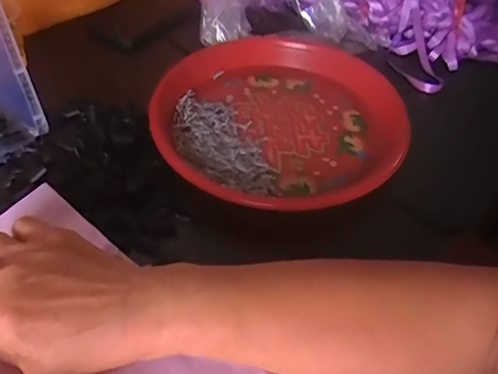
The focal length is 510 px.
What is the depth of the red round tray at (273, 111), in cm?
49.5
